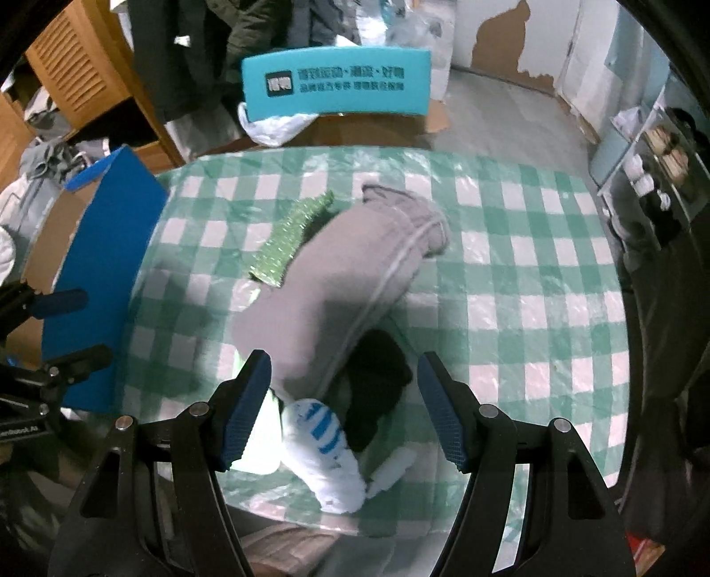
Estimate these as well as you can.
1. What's the camera depth reading for the surface at (176,263)?
a. 27.3 cm
b. 110.0 cm
c. 54.8 cm
d. 13.6 cm
a
2. distance camera the surface at (488,207)
a. 13.5 cm
b. 27.0 cm
c. 6.8 cm
d. 3.4 cm
b
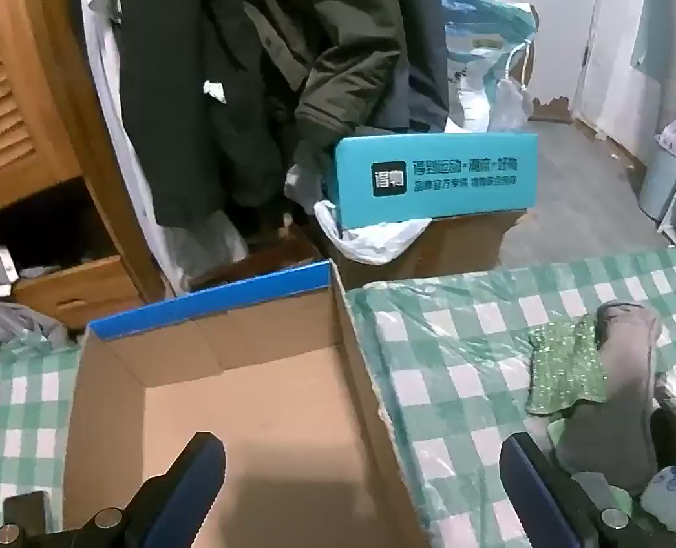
3. What's the camera depth reading for the surface at (43,454)?
a. 68.3 cm
b. 31.8 cm
b
4. distance camera the surface at (262,48)
a. 25.1 cm
b. 12.5 cm
c. 50.5 cm
d. 6.2 cm
c
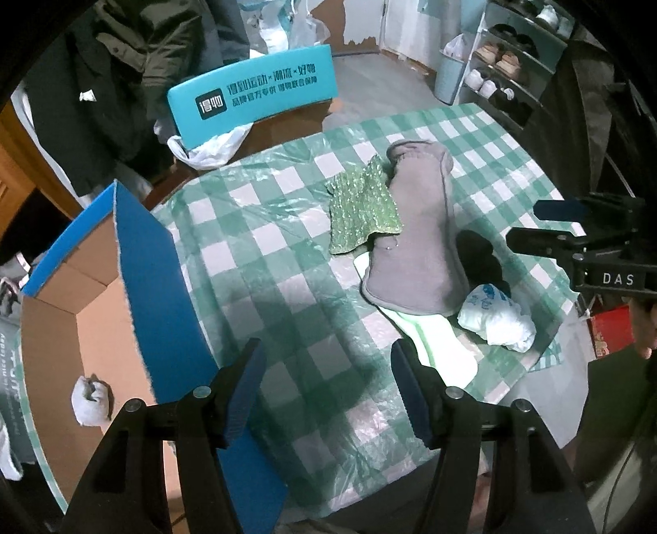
5. What's the camera depth reading for the surface at (154,333)?
a. 12.9 cm
b. 5.9 cm
a
6. distance camera the surface at (192,396)
a. 1.9 cm
b. 6.9 cm
c. 3.6 cm
d. 1.0 cm
b
